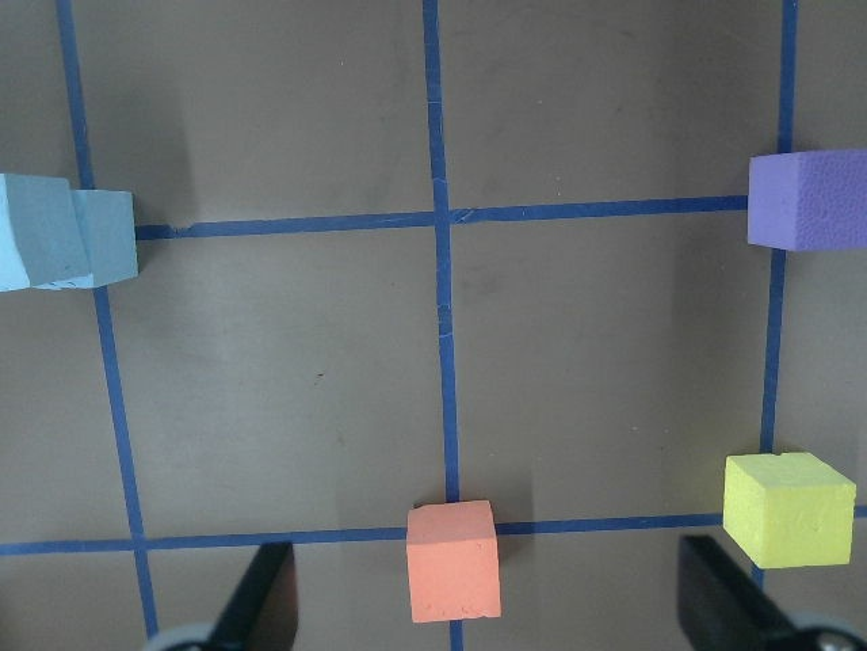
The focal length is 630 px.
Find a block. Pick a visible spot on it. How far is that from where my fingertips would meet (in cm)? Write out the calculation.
Where the fingertips would meet: pixel (482, 552), depth ≈ 16.0 cm
Block: pixel (453, 562), depth ≈ 42.5 cm
Ahead = object depth - fingertip depth = 42.5 - 16.0 = 26.5 cm
Right of the fingertips ≈ 0.0 cm
Down from the fingertips ≈ 10.2 cm
Total distance = √(ahead² + right² + down²) = √(26.5² + 0.0² + 10.2²) = 28.4 cm
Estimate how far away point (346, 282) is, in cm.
44.9
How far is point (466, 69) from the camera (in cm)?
42.2
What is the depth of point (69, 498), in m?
0.481
